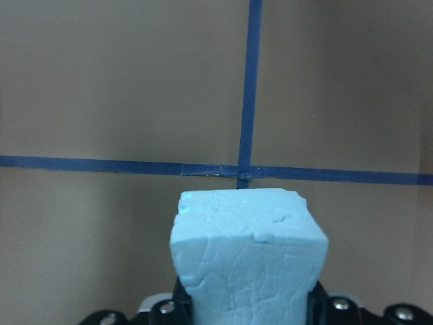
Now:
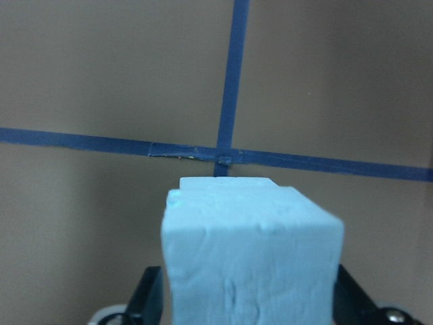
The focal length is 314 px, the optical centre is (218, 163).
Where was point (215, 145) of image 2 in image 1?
[237, 164]
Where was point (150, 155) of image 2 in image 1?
[182, 174]
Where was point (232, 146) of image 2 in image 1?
[251, 163]
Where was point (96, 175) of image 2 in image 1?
[137, 193]
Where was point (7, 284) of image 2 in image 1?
[63, 292]
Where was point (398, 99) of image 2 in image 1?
[389, 117]
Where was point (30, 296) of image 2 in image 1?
[83, 301]
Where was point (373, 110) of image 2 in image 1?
[369, 127]
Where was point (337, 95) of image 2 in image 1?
[337, 116]
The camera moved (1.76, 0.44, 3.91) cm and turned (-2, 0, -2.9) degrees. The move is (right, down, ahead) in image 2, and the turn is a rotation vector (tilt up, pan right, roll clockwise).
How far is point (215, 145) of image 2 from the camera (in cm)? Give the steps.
In image 1: (237, 164)
Lens distortion: small
With the camera's turn undone = (237, 164) rotated by (2, 0, 2.9) degrees = (237, 154)
Shift in x = 237 − 215 = 22 px
Pixels from centre = 237 − 218 = 19 px
Depth = (focal length × move right − pixels from centre × move ahead) / shift = (314 × 1.76 − 19 × 3.91) / 22 = (552.64 − 74.29) / 22 = 478.35 / 22 = 21.7 cm
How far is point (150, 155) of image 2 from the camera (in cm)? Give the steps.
In image 1: (182, 174)
Lens distortion: small
With the camera's turn undone = (182, 174) rotated by (2, 0, 2.9) degrees = (182, 161)
Shift in x = 182 − 150 = 32 px
Pixels from centre = 182 − 218 = -36 px
Depth = (focal length × move right − pixels from centre × move ahead) / shift = (314 × 1.76 − (-36) × 3.91) / 32 = (552.64 − (-140.76)) / 32 = 693.4 / 32 = 21.7 cm
